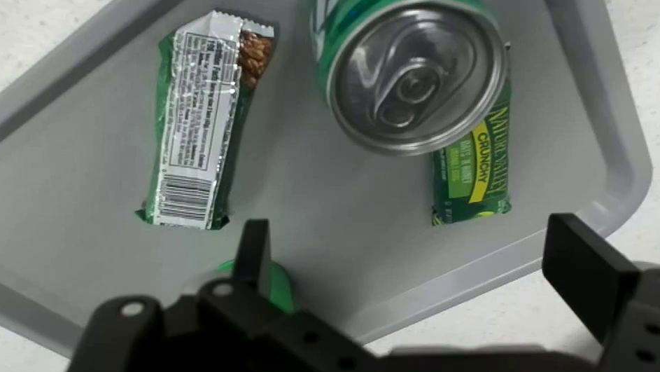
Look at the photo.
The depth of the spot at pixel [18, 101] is 24 centimeters.
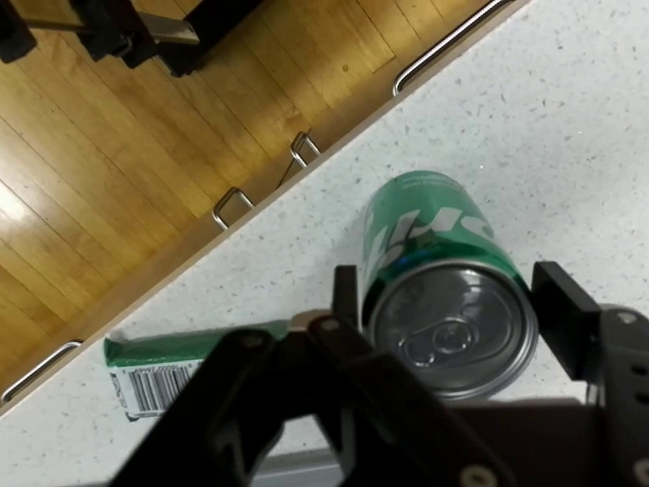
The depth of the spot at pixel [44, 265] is 126 centimeters.
